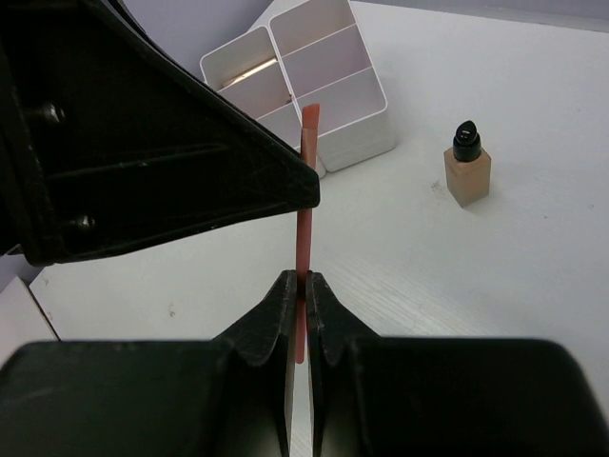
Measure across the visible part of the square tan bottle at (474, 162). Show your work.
True size ~ 3.8 cm
Edge pixels: (446, 166), (490, 161)
Apparent size = sqrt((490 - 446)**2 + (166 - 161)**2) = 44 px
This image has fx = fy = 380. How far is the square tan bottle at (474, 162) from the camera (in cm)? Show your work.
Depth = focal length * true size / apparent size = 380 * 3.8 / 44 = 32.8 cm
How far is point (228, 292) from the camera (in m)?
0.456
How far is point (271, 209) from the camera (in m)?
0.126
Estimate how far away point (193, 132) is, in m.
0.111
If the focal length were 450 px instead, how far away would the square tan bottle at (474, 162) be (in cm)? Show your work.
Depth = focal length * true size / apparent size = 450 * 3.8 / 44 = 38.9 cm
